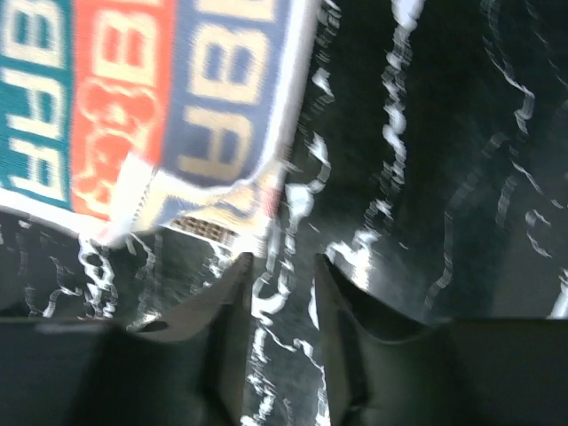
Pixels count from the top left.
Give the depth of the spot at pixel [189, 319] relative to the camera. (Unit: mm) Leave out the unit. 80
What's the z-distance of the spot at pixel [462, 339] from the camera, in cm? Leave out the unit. 3.3
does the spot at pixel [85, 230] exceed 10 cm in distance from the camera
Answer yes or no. yes
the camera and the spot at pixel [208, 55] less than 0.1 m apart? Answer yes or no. no
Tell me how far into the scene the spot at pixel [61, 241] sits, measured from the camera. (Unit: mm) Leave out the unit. 250
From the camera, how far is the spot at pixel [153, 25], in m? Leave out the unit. 0.177
